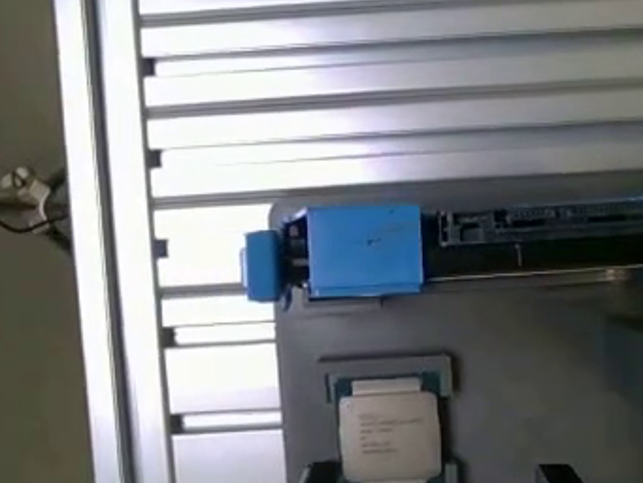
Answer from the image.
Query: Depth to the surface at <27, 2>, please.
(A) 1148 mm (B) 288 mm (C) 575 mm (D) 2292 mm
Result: (A) 1148 mm
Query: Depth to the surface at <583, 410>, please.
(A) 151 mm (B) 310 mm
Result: (B) 310 mm
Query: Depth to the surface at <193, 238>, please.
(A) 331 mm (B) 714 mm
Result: (A) 331 mm
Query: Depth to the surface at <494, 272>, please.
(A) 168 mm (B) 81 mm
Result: (A) 168 mm
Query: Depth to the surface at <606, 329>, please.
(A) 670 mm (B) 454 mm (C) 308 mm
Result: (C) 308 mm
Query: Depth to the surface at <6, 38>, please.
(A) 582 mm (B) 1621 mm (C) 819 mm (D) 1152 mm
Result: (D) 1152 mm
